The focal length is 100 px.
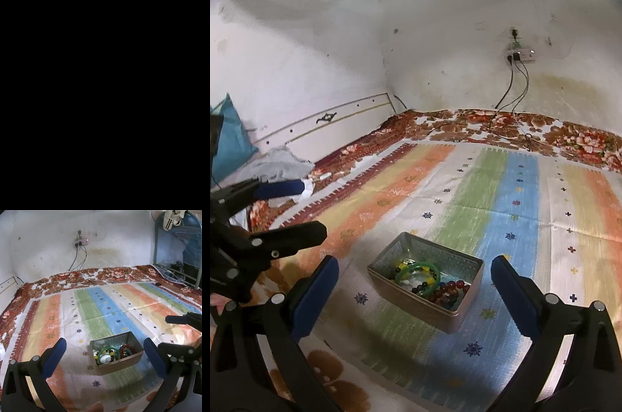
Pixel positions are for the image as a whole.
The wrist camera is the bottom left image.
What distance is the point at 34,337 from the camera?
0.358 meters

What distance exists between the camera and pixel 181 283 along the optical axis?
0.894 m

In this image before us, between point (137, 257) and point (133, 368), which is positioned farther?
point (137, 257)

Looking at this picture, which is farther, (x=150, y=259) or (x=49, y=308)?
(x=150, y=259)

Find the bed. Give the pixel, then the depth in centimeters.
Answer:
[118, 275], 106.5 centimeters

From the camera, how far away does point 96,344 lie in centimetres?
29.2

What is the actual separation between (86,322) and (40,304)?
1.429 ft

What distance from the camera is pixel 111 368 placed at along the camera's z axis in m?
0.226

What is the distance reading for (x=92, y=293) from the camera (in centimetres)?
71.0

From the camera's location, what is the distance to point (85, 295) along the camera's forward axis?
68.4 centimetres

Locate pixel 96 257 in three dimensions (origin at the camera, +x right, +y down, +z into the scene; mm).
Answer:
(-61, -694, 1097)

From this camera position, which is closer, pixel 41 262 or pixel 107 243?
pixel 41 262

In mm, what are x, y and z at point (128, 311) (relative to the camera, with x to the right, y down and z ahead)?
(155, -1, 517)

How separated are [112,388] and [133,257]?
4.923 feet

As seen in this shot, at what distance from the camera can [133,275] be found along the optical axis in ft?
3.648

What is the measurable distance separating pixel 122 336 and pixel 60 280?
969 millimetres

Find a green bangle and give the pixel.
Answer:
[110,355]

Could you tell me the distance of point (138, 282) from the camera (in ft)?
3.172

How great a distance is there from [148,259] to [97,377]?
166.5cm

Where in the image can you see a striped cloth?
(97, 309)
